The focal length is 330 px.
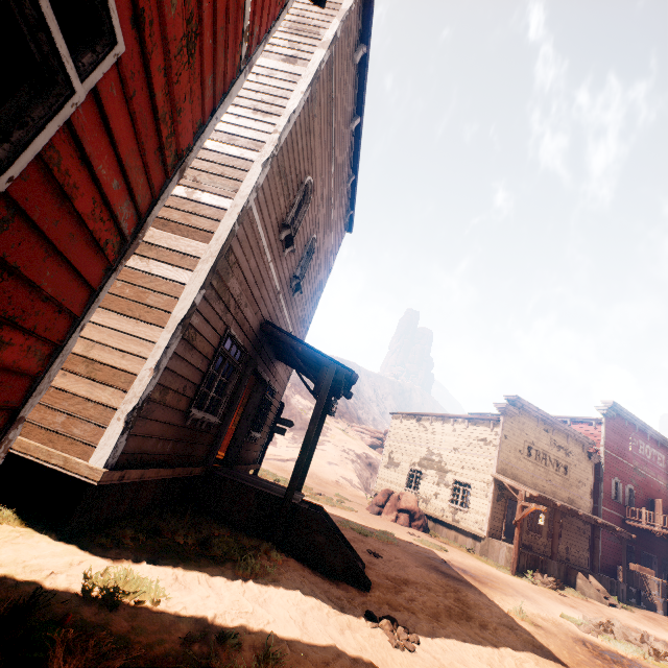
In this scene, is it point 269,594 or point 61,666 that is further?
point 269,594

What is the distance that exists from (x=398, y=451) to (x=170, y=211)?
24522 mm

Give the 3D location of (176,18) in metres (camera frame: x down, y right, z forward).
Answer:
(-1.79, -0.89, 1.89)

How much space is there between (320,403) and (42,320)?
519 centimetres

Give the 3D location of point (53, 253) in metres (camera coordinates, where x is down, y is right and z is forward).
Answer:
(-0.43, -1.49, 1.77)

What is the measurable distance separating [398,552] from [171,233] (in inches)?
441

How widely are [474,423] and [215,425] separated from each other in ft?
61.4

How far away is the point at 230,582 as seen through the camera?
12.8ft

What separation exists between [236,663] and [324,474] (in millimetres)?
29743

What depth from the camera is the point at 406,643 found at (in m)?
4.41

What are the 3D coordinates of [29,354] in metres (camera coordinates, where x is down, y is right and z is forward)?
(0.12, -1.76, 1.94)

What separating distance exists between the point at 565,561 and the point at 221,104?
27704mm

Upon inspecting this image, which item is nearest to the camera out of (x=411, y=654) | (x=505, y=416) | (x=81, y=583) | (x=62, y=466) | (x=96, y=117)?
(x=96, y=117)

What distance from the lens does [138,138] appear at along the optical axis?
206 centimetres

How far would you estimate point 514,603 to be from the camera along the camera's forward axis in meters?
9.20

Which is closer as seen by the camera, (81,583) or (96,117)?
(96,117)

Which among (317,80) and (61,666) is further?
(317,80)

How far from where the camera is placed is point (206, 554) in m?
4.43

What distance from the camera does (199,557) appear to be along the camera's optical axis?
4.27 m

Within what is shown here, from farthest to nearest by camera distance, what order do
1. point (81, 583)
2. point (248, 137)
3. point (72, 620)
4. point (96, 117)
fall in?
point (248, 137) > point (81, 583) > point (72, 620) > point (96, 117)

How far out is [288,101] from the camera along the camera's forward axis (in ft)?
18.5

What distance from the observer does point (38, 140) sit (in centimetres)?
132

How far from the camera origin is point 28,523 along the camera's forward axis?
3512 mm
